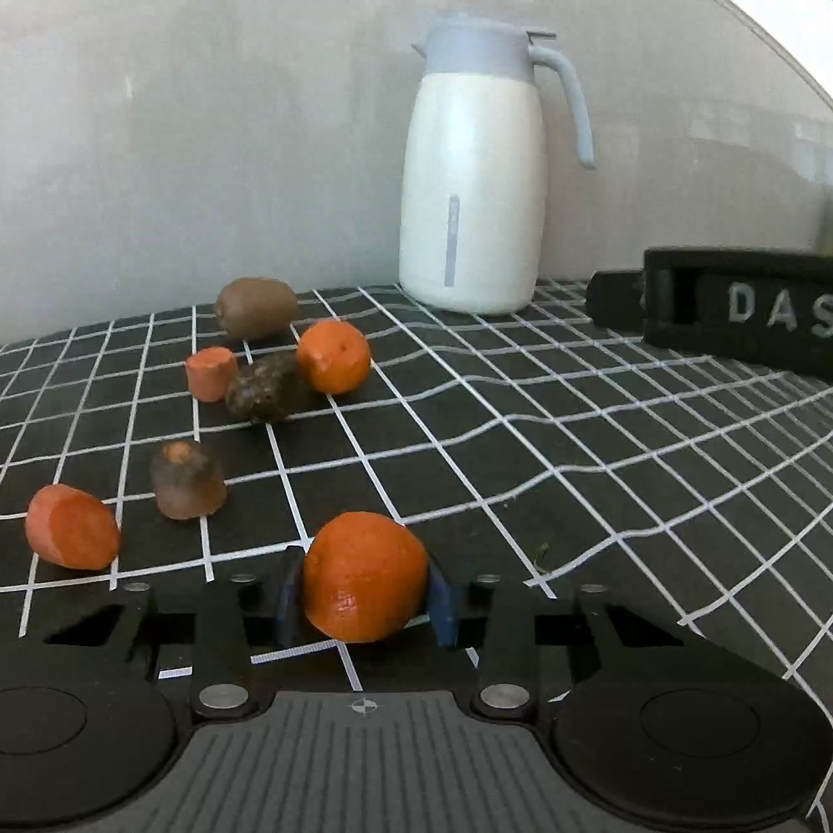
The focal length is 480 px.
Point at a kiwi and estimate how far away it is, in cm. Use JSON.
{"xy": [257, 308], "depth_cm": 32.0}
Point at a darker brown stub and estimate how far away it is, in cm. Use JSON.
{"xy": [188, 481], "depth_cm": 18.2}
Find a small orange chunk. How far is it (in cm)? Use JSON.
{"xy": [210, 373], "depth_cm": 26.2}
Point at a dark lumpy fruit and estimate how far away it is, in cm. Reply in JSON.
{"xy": [266, 388], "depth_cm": 23.2}
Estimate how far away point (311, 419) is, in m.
0.256
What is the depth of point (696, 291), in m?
0.064
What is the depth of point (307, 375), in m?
0.261
